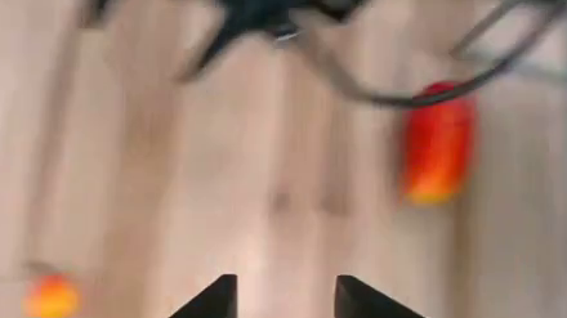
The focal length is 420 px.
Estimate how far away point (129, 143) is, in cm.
34.2
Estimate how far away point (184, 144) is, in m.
0.35
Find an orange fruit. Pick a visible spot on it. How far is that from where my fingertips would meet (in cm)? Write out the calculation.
Where the fingertips would meet: at (289, 293), depth ≈ 10.9 cm
Orange fruit: at (50, 298), depth ≈ 30.2 cm
Ahead = object depth − fingertip depth = 30.2 − 10.9 = 19.3 cm
Right of the fingertips ≈ -15.4 cm
Down from the fingertips ≈ 3.6 cm
Total distance = √(ahead² + right² + down²) = √(19.3² + (-15.4)² + 3.6²) = 25.0 cm
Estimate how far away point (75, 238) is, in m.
0.32
